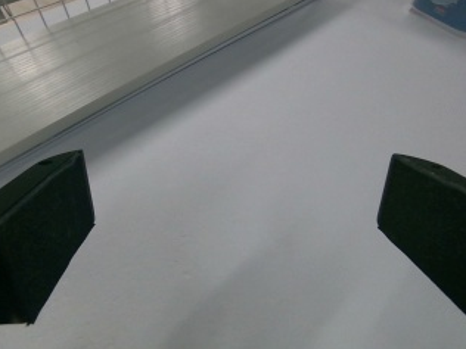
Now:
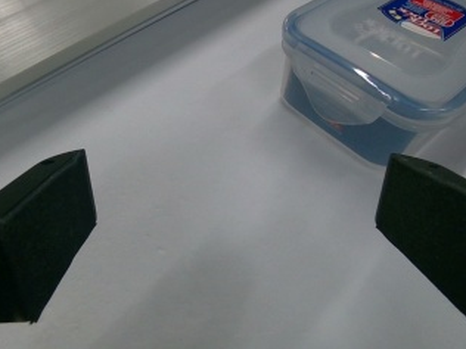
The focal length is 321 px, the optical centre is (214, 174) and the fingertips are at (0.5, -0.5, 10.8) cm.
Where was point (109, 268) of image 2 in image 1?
[141, 290]
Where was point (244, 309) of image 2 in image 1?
[263, 330]
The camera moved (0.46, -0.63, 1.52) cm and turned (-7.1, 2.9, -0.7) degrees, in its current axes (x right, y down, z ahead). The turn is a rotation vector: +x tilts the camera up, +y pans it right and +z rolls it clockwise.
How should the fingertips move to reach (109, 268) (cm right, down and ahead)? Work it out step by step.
In image 1: (141, 290)
Lens distortion: small
Without the rotation = (141, 290) rotated by (7.1, -2.9, 0.7) degrees = (125, 247)
Disparity in y = 247 − 268 = -21 px
Pixels from centre = 247 − 174 = 73 px
Depth = (focal length × move down − pixels from centre × move ahead) / disparity = (321 × (-0.63) − 73 × 1.52) / (-21) = (-202.23 − 110.96) / (-21) = -313.19 / (-21) = 14.9 cm
Right of the camera = (x − centre x) × depth / focal length = (109 − 214) × 14.9 / 321 = -4.9 cm
Down from the camera = (y − centre y) × depth / focal length = (268 − 174) × 14.9 / 321 = 4.4 cm
Offset = (right, down, depth) − fingertips = (-4.9, 4.4, 14.9) − (0.5, -0.5, 10.8) = (-5.4, 4.9, 4.1) cm
Would the fingertips close on that exact spot? no
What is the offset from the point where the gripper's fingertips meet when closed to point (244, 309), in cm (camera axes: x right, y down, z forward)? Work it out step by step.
In image 1: (263, 330)
Lens distortion: small
Without the rotation = (263, 330) rotated by (7.1, -2.9, 0.7) degrees = (243, 283)
Disparity in y = 283 − 309 = -26 px
Pixels from centre = 283 − 174 = 109 px
Depth = (focal length × move down − pixels from centre × move ahead) / disparity = (321 × (-0.63) − 109 × 1.52) / (-26) = (-202.23 − 165.68) / (-26) = -367.91 / (-26) = 14.2 cm
Right of the camera = (x − centre x) × depth / focal length = (244 − 214) × 14.2 / 321 = 1.3 cm
Down from the camera = (y − centre y) × depth / focal length = (309 − 174) × 14.2 / 321 = 6.0 cm
Offset = (right, down, depth) − fingertips = (1.3, 6.0, 14.2) − (0.5, -0.5, 10.8) = (0.8, 6.5, 3.4) cm
Would the fingertips close on that exact spot? no
